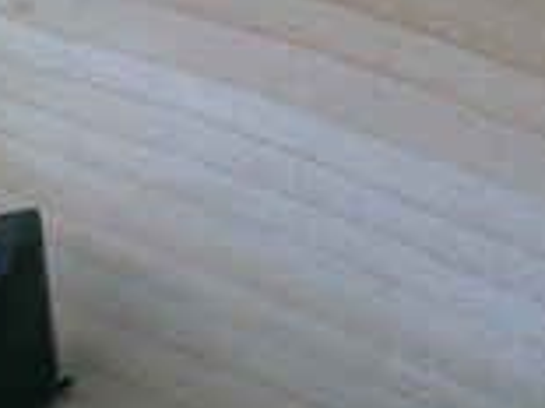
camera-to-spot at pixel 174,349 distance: 10.7 cm
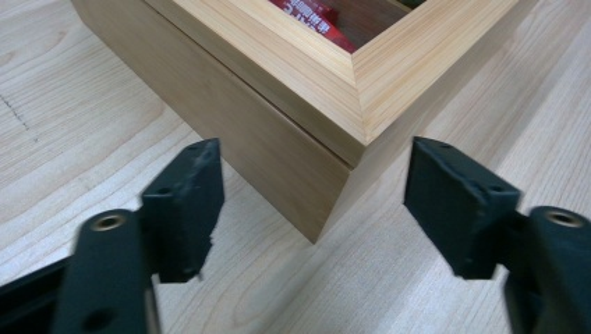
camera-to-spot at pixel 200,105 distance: 14.3 cm
